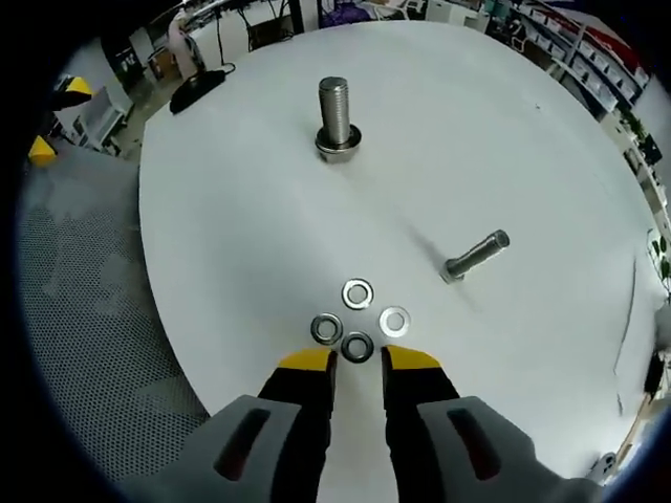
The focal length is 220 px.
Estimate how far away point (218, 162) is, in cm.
17.5
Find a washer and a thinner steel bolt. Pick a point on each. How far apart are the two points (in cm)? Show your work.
Washer: at (358, 282), depth: about 13.6 cm
Thinner steel bolt: at (455, 267), depth: about 12.5 cm
Offset across the image: about 6.1 cm
Depth offset = 13.6 - 12.5 = 1.1 cm
Distance = sqrt(offset across the image^2 + depth offset^2) = sqrt(6.1^2 + 1.1^2) = 6.2 cm
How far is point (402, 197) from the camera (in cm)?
15.6
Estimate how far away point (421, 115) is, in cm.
18.9
